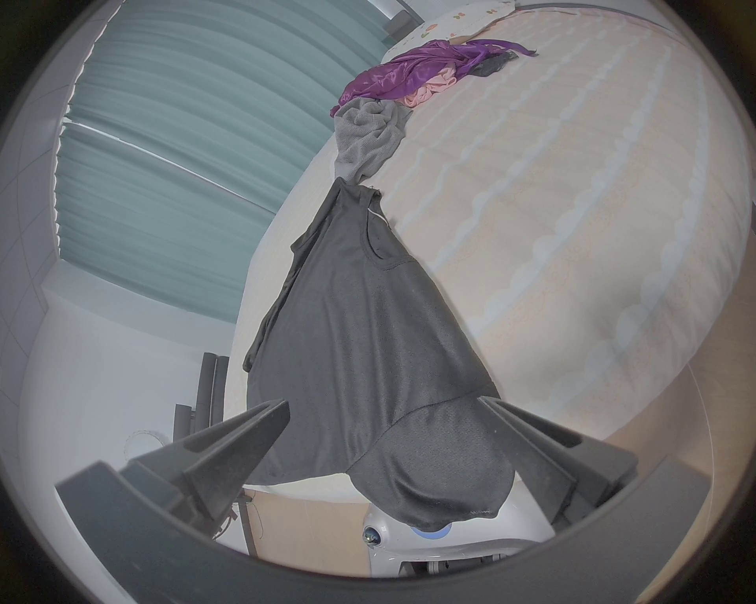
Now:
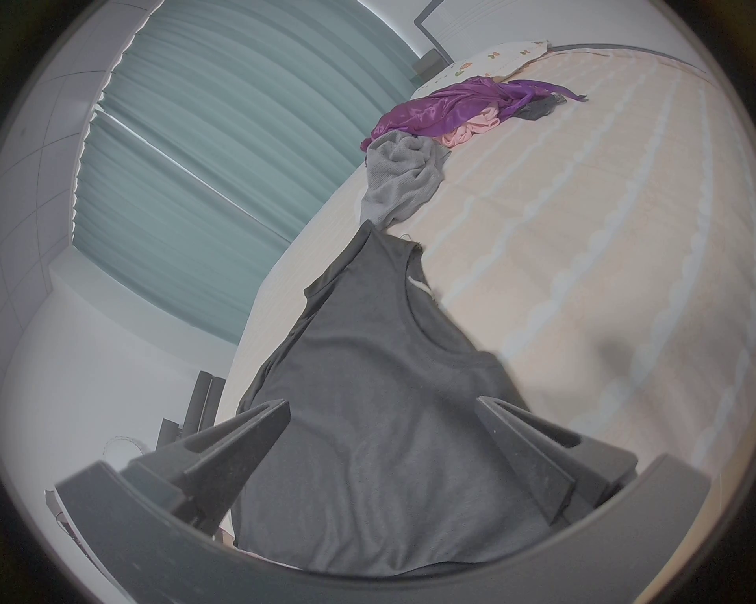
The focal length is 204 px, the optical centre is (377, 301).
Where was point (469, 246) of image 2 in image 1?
[417, 188]
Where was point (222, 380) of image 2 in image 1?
[226, 357]
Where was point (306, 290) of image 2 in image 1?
[292, 246]
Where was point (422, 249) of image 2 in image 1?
[381, 195]
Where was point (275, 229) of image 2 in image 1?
[260, 203]
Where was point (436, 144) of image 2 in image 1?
[399, 105]
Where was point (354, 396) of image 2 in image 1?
[334, 317]
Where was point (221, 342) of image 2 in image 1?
[221, 323]
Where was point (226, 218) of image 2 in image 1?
[210, 199]
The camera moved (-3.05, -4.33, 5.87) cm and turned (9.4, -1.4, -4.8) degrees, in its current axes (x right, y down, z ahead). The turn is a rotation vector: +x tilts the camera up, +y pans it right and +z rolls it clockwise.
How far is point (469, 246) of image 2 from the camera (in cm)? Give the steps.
Same point in image 1: (417, 188)
Lens distortion: too large to triangulate
Estimated depth ≈ 20.7 cm
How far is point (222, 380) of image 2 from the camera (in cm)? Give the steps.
Same point in image 1: (226, 357)
Lens distortion: too large to triangulate
Estimated depth ≈ 187.5 cm
